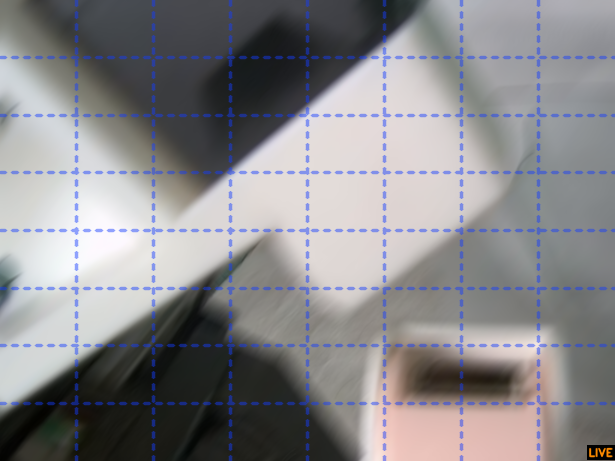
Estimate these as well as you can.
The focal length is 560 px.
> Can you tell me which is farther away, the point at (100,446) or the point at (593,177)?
the point at (593,177)
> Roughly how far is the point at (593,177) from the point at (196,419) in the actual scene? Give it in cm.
about 21.9 cm
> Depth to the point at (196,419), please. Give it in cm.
about 10.6 cm
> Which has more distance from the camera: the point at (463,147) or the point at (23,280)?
the point at (23,280)
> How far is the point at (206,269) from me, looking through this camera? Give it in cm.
about 7.1 cm
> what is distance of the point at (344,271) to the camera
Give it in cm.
about 6.8 cm
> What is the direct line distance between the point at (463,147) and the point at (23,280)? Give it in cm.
about 6.6 cm
